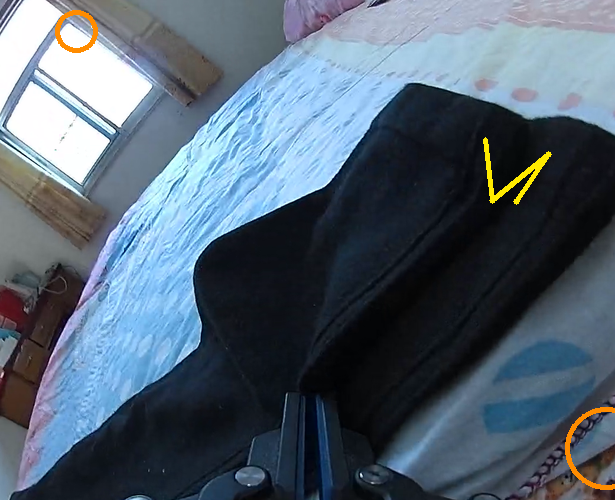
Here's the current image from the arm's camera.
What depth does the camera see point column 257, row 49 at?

About 81.7 inches.

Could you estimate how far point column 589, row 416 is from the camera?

About 2.5 inches.

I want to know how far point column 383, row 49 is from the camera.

About 17.7 inches.

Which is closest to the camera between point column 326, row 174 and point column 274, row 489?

Point column 274, row 489.

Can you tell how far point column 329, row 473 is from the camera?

About 2.8 inches.

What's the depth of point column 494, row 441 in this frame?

About 2.8 inches.

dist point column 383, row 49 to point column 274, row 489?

About 20.6 inches.

